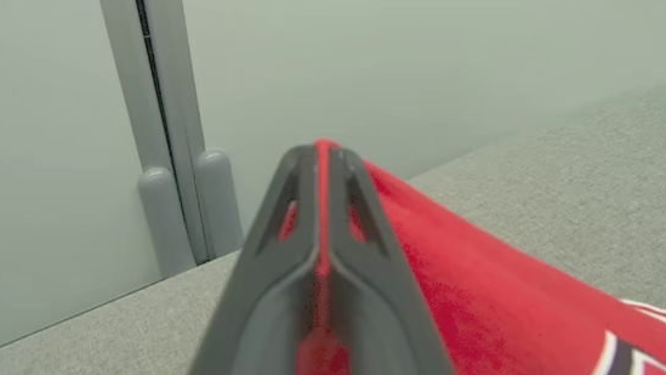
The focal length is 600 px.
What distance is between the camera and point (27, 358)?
301 millimetres

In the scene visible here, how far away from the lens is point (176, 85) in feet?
2.01

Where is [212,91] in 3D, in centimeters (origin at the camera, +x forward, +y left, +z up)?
(63.5, 13.1, 10.5)

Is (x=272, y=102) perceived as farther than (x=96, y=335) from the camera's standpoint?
Yes

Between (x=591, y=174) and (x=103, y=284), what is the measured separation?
21.20 inches

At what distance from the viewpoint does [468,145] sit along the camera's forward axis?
88.5 cm

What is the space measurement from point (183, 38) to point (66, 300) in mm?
334

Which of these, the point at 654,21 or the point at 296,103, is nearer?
the point at 296,103

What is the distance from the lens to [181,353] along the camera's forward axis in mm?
297

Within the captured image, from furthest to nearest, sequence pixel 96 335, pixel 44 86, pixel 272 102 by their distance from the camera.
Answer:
pixel 272 102 → pixel 44 86 → pixel 96 335

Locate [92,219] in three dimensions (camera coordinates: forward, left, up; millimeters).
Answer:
(640, 263, -34)

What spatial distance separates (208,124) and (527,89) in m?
0.49

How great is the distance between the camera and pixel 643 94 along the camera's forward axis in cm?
53.6

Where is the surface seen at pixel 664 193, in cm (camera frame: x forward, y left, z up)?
(38.9, -21.2, -0.3)

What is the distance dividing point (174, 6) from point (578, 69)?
641 millimetres

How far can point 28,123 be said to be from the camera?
54.8cm

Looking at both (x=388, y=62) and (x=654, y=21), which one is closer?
(x=388, y=62)

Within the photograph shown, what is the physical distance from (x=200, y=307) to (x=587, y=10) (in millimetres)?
763

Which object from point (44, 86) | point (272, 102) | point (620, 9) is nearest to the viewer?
point (44, 86)

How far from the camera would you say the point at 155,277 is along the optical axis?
724 mm

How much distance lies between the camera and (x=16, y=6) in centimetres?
48.8

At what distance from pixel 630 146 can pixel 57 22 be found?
1.602 ft

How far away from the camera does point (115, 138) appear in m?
0.60
